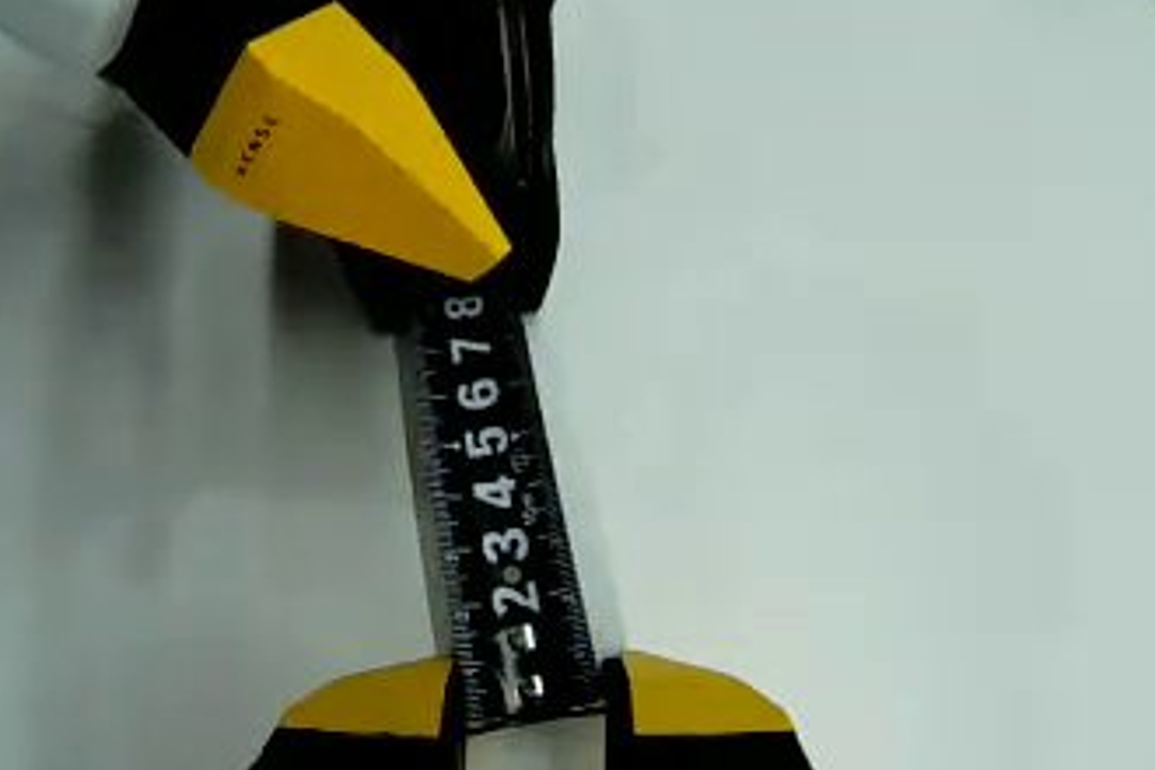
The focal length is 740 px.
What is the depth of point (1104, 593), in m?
0.12
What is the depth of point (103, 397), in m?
0.16
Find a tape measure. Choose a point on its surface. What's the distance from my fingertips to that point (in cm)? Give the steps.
Where the fingertips would meet: at (557, 628), depth ≈ 12.5 cm
Tape measure: at (484, 484), depth ≈ 12.0 cm
Ahead = object depth − fingertip depth = 12.0 − 12.5 = -0.5 cm
Right of the fingertips ≈ -1.2 cm
Down from the fingertips ≈ -2.9 cm
Total distance = √(ahead² + right² + down²) = √((-0.5)² + (-1.2)² + (-2.9)²) = 3.2 cm
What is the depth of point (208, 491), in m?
0.15
